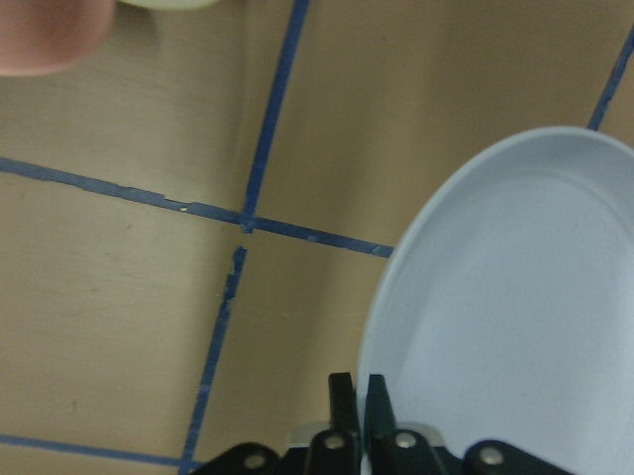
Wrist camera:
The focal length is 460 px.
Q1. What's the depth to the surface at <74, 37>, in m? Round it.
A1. 0.24 m

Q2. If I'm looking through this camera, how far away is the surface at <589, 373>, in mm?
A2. 212 mm

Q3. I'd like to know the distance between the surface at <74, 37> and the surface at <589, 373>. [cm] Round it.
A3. 30 cm

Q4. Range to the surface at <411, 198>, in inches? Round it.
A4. 15 in

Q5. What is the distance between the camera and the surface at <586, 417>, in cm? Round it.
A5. 21 cm

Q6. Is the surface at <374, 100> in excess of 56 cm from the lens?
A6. No

